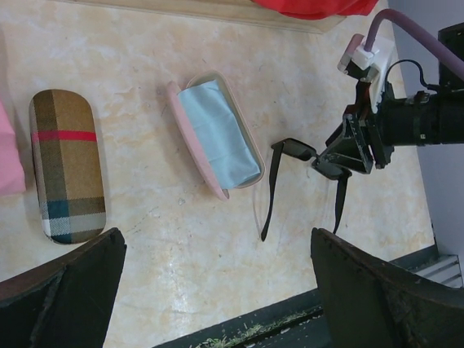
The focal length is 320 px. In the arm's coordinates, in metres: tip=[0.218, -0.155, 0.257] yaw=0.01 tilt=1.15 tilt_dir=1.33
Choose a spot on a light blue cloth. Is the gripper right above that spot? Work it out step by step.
Light blue cloth: pixel (210, 116)
Going straight down, the gripper lands at: (114, 252)
Offset right in the image ≈ 0.107 m
Offset up in the image ≈ 0.179 m
Image right, in the arm's axes = (cos(yaw), sin(yaw)) = (cos(0.01), sin(0.01)) = (1.000, 0.010)
Image up, in the arm's axes = (-sin(yaw), cos(yaw)) = (-0.010, 1.000)
Move = offset right × image right + offset up × image up = 0.107 × (1.000, 0.010) + 0.179 × (-0.010, 1.000) = (0.105, 0.180) m
Target = tip + move = (0.218, -0.155) + (0.105, 0.180) = (0.323, 0.025) m
Length of the move = √(0.105² + 0.180²) = 0.208 m
Lined up (within 0.02 m)? 0.208 ≥ 0.02, so no
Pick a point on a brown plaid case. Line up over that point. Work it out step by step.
Brown plaid case: pixel (68, 170)
Going straight down, the gripper lands at: (114, 252)
Offset right in the image ≈ -0.058 m
Offset up in the image ≈ 0.076 m
Image right, in the arm's axes = (cos(yaw), sin(yaw)) = (cos(0.01), sin(0.01)) = (1.000, 0.010)
Image up, in the arm's axes = (-sin(yaw), cos(yaw)) = (-0.010, 1.000)
Move = offset right × image right + offset up × image up = -0.058 × (1.000, 0.010) + 0.076 × (-0.010, 1.000) = (-0.059, 0.075) m
Target = tip + move = (0.218, -0.155) + (-0.059, 0.075) = (0.159, -0.080) m
Length of the move = √((-0.059)² + 0.075²) = 0.095 m
Already lined up (within 0.02 m)? 0.095 ≥ 0.02, so no
